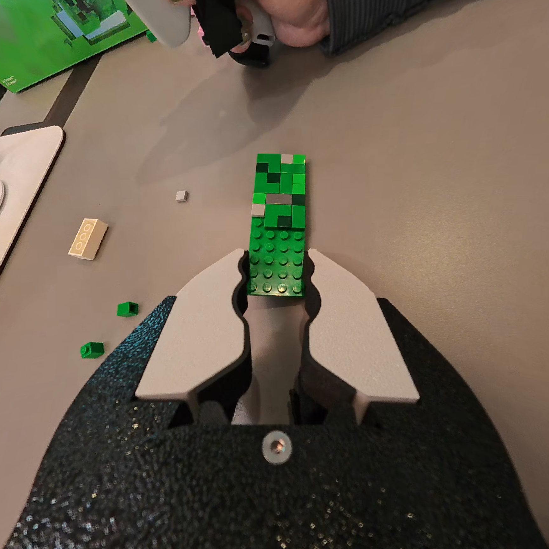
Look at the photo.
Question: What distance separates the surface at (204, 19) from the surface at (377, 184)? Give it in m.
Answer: 0.141 m

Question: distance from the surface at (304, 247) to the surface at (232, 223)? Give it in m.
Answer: 0.059 m

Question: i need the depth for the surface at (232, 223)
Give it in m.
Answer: 0.176 m

